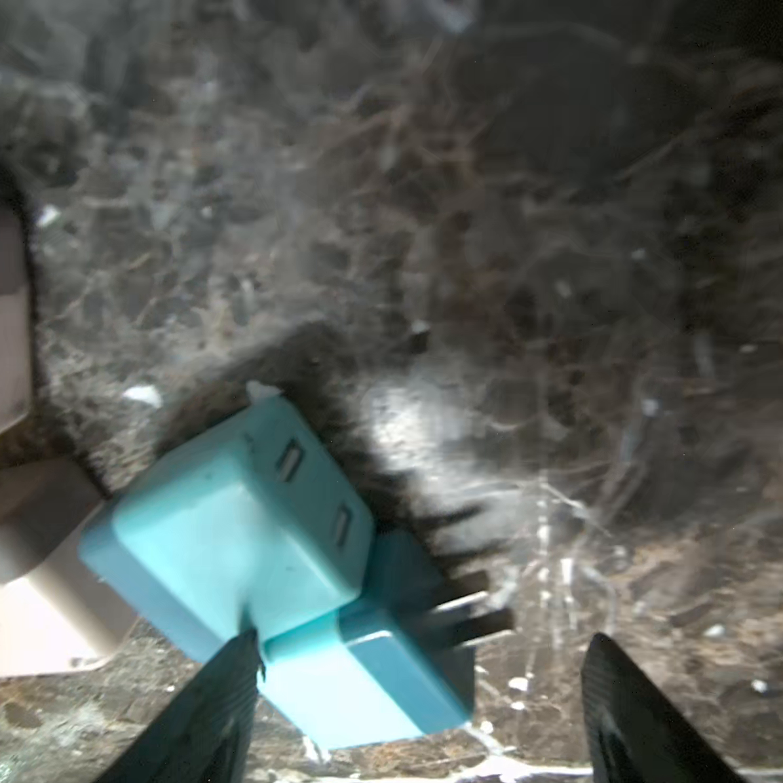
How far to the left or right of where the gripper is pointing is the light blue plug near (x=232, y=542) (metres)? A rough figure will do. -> I'd say 0.03m to the left.
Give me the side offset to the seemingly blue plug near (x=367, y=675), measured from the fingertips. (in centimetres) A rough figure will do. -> 1cm to the left, more or less.
